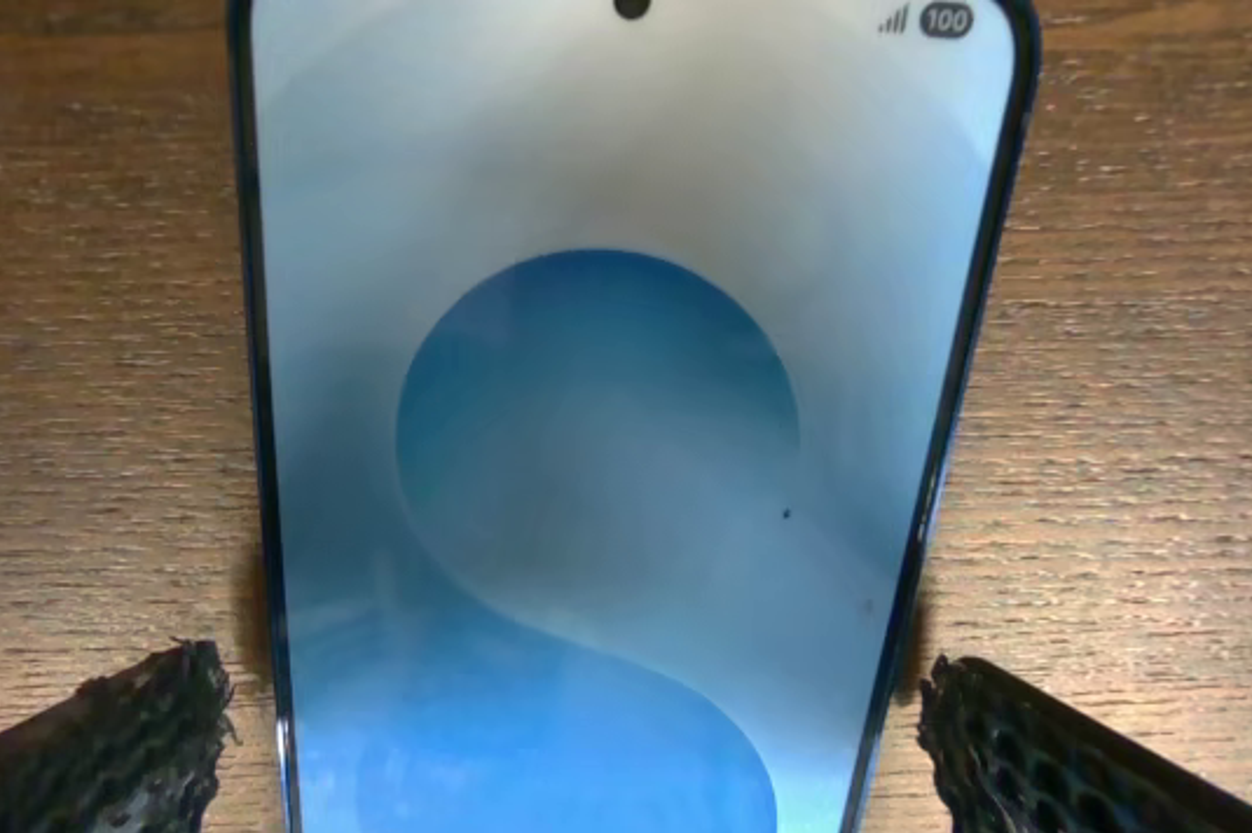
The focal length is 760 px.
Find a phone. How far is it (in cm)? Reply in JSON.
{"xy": [623, 214], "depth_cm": 8.2}
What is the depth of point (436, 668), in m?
0.10
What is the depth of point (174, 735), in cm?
8.5
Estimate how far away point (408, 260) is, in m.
0.08
